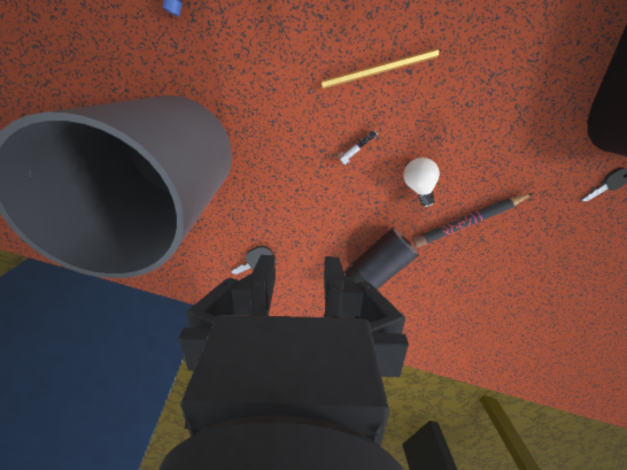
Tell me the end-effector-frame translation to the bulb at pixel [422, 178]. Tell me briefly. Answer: Travel 91 millimetres right, 41 millimetres up and 58 millimetres forward.
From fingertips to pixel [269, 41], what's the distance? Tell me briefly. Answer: Looks like 154 millimetres.
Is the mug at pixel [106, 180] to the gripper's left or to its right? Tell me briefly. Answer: I'm going with left.
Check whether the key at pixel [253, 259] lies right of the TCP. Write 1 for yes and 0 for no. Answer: 0
